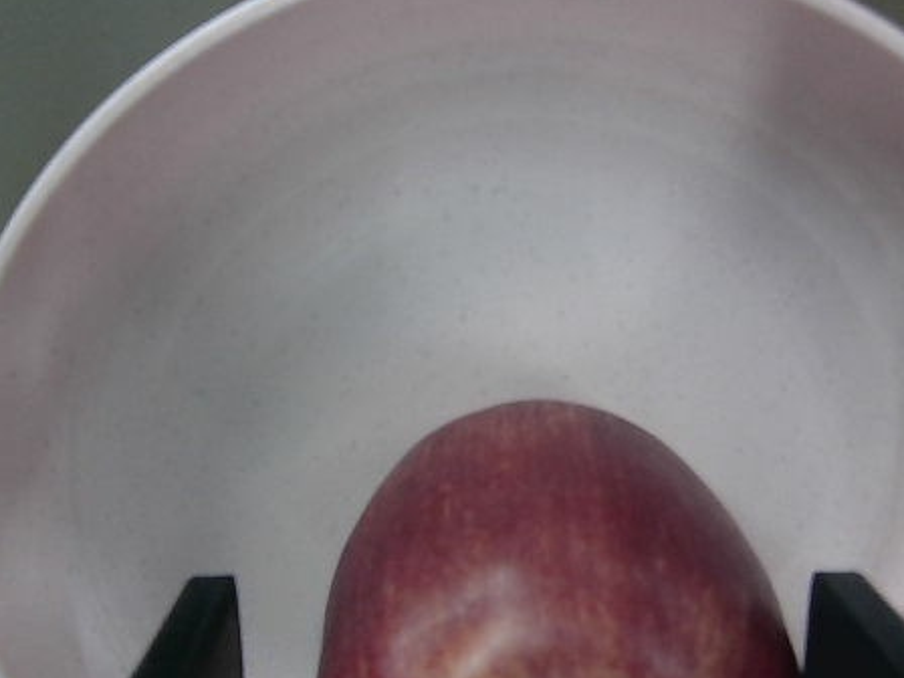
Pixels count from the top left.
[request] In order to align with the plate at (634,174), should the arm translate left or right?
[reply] I'd say right.
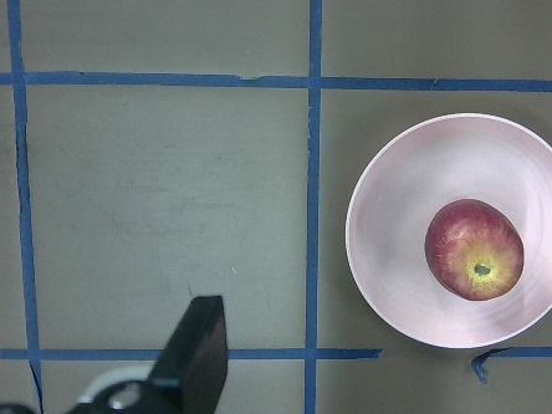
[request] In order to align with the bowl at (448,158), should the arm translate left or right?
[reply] I'd say right.
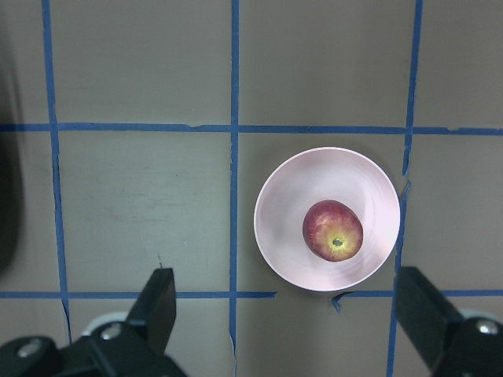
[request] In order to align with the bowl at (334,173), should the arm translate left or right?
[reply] I'd say right.
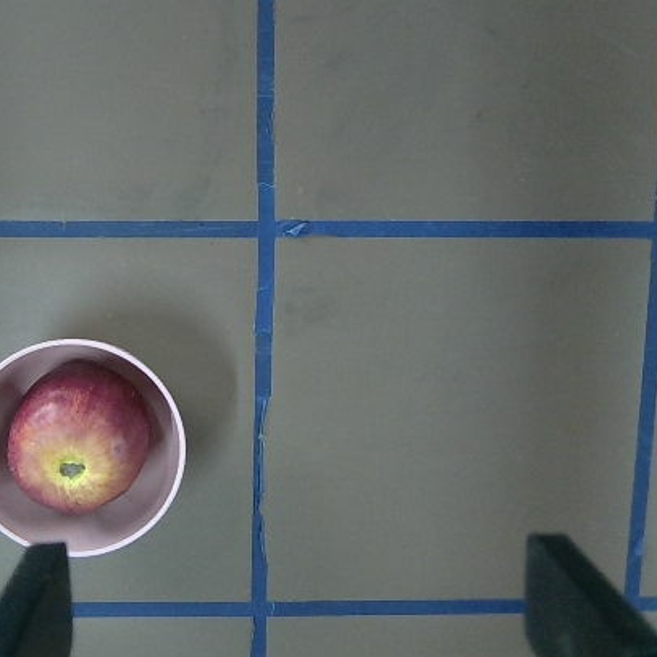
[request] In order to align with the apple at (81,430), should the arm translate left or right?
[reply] I'd say left.
